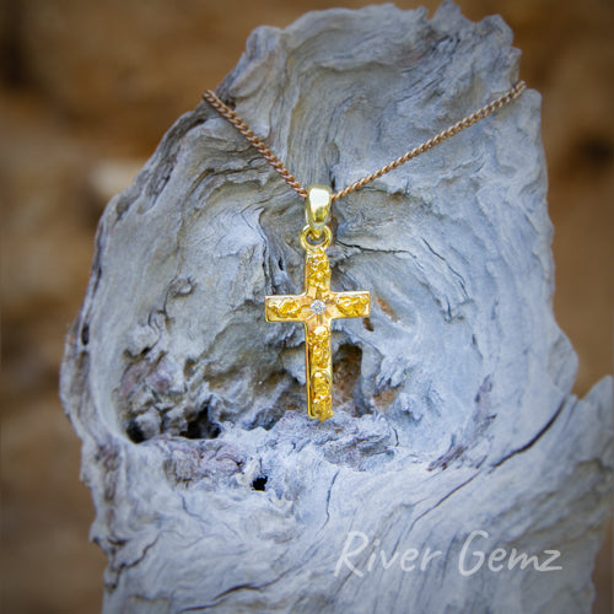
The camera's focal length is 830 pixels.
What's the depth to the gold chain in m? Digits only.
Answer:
0.100
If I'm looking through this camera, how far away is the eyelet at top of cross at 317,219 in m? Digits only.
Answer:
0.099
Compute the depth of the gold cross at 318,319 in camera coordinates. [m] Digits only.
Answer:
0.100
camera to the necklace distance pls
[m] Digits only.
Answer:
0.100
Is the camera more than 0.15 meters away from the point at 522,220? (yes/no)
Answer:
no
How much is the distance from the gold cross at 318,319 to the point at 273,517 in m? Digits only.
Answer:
0.026
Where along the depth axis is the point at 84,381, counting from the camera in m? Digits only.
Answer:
0.091
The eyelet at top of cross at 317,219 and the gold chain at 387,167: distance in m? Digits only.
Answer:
0.011
